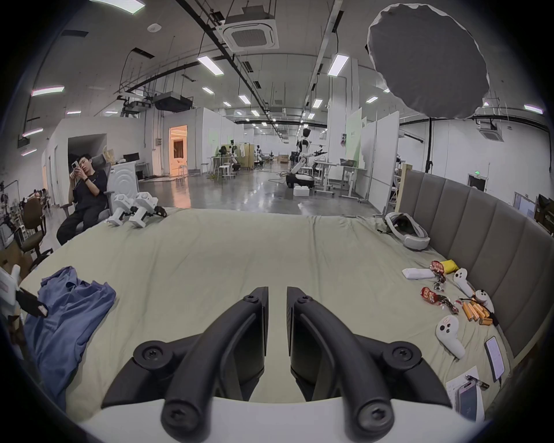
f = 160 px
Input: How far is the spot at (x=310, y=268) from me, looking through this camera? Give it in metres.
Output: The depth is 0.489 m.
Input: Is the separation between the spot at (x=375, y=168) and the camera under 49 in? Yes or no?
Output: no
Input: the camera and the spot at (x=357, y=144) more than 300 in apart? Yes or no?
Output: no
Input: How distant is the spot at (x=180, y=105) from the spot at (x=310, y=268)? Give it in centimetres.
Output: Approximately 761.6 cm.
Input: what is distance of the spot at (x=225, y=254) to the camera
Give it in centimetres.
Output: I'd estimate 52.9 cm.
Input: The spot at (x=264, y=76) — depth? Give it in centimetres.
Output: About 515.2 cm.
